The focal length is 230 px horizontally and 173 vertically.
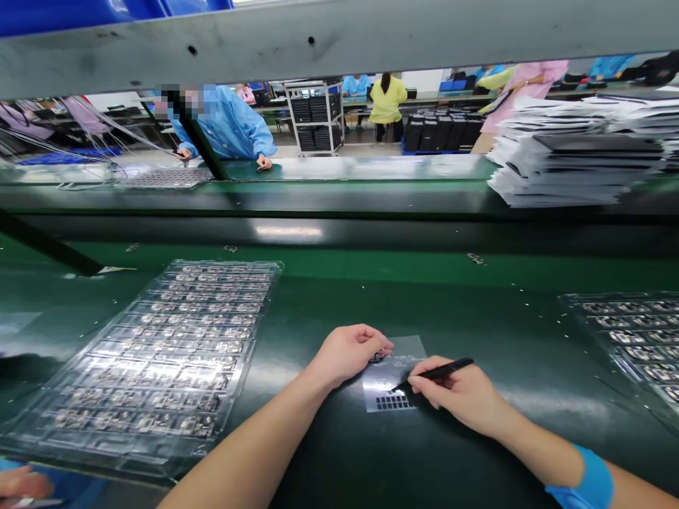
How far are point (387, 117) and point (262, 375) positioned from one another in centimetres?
415.6

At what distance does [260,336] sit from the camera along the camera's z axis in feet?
1.279

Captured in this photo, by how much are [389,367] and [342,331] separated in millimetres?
112

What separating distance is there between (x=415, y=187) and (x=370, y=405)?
0.845 m

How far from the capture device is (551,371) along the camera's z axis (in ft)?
1.070

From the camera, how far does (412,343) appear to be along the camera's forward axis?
14.66 inches

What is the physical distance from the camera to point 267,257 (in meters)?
0.569

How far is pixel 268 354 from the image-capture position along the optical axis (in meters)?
0.367

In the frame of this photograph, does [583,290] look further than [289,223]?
No

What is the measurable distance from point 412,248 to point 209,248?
1.835 feet

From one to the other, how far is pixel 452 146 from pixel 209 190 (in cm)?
329.7

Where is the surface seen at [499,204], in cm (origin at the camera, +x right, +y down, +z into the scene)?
(55.7, -23.3, 79.0)

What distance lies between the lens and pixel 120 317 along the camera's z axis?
428 millimetres

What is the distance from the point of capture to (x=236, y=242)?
2.101ft

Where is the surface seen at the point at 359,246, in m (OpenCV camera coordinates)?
(0.053, -0.029, 0.615)

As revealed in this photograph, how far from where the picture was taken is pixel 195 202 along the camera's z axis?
1.146m

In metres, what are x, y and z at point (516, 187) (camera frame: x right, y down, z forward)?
(0.527, -0.264, 0.676)

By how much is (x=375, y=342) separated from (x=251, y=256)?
0.406 meters

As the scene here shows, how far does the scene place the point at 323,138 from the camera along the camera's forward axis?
3047 mm
